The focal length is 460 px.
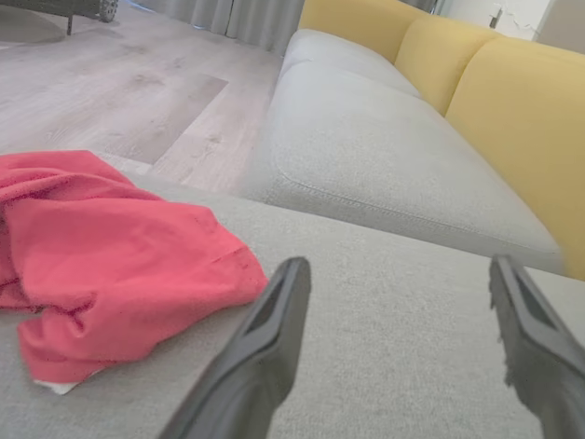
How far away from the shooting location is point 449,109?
4.938ft

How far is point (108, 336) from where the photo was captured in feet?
0.84

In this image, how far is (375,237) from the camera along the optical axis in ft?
1.58

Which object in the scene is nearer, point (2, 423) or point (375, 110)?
point (2, 423)

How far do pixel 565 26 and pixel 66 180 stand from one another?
1754 millimetres

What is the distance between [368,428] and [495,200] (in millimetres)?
633

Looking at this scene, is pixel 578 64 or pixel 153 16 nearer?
pixel 578 64

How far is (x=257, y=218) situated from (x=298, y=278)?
1.203ft

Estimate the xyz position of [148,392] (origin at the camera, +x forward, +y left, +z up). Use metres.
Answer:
(0.267, 0.075, -0.092)

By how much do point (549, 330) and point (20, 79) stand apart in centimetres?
181.4

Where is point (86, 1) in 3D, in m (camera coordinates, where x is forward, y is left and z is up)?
(2.463, 1.018, 1.093)

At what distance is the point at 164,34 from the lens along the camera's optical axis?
8.967 feet

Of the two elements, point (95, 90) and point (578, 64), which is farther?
point (95, 90)

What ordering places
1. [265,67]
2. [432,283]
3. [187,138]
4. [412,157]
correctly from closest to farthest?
[432,283] < [412,157] < [187,138] < [265,67]

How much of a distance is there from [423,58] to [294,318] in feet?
6.83

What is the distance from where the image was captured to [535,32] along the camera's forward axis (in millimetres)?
1653

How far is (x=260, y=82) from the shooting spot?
2462mm

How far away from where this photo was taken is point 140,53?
226.0cm

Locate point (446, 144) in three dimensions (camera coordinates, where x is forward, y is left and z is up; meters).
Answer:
(1.008, -0.352, 0.172)

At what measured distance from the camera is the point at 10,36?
1929 mm

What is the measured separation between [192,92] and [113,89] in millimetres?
321

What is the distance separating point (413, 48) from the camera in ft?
7.12

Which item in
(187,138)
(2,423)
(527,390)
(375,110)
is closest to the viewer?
(527,390)
